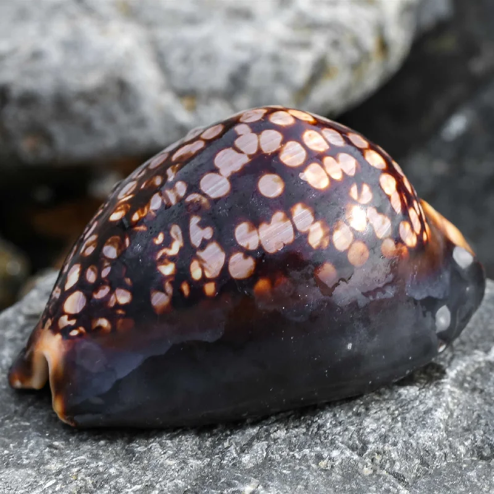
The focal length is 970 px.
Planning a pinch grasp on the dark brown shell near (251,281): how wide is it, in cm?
I'd estimate 4.3 cm.
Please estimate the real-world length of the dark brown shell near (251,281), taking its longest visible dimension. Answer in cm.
I'd guess 6.8 cm.
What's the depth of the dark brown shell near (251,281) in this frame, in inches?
Depth: 5.5 in.
